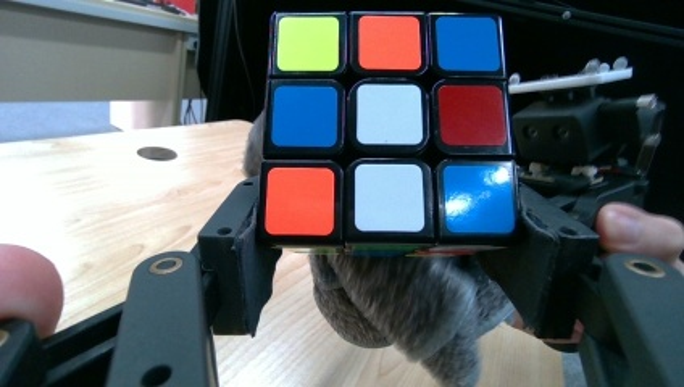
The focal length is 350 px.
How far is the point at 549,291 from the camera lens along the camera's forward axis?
72 millimetres

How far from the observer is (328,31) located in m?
0.090

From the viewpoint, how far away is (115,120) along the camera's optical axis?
1.869 meters

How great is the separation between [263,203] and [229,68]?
1586 mm

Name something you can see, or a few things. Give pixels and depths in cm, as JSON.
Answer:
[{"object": "cube", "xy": [475, 200], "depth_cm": 8.1}]

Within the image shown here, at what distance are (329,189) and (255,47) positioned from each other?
1.592 metres

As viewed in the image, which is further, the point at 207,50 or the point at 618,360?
the point at 207,50

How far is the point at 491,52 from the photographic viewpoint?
0.088 meters

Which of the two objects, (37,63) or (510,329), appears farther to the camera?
(37,63)

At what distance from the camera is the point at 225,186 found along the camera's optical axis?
1.443ft

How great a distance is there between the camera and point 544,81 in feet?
0.631

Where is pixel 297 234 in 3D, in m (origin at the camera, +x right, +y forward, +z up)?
(-0.010, 0.080, -0.010)

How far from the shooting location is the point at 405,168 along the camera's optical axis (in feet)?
0.271

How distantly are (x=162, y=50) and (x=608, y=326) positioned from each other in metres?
1.981

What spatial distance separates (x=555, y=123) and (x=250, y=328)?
0.193 metres

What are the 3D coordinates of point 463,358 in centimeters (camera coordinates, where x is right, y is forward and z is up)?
(5.2, 14.6, -7.0)

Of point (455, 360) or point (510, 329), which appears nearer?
point (455, 360)

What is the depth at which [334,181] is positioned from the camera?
82 mm
